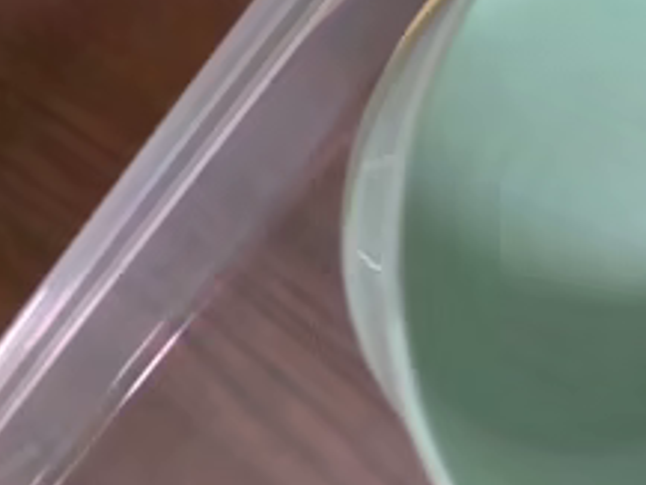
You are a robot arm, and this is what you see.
How far is point (623, 162) from me, looking through this camera? Answer in m. Reply in plain English. Answer: Point (623, 162) sits about 0.196 metres away.
Find out if point (192, 123) is farther than 0.18 metres from the camera
True or false? Answer: false
depth from camera for point (635, 165)
Answer in m. Reply in plain English. Answer: Point (635, 165) sits about 0.196 metres away.
Is point (209, 188) at less than 0.4 metres from the camera? True or false? Answer: true
Guess how far point (361, 453) is from the lens. Answer in m. Reply in plain English. Answer: 0.240 metres.
I'd like the distance from the camera to point (561, 81). Answer in m. Reply in plain English. Answer: I'd estimate 0.191 metres.
How far are point (361, 453) and point (561, 81) from each other? Answer in m. Reply in plain English. Answer: Roughly 0.100 metres in a straight line.
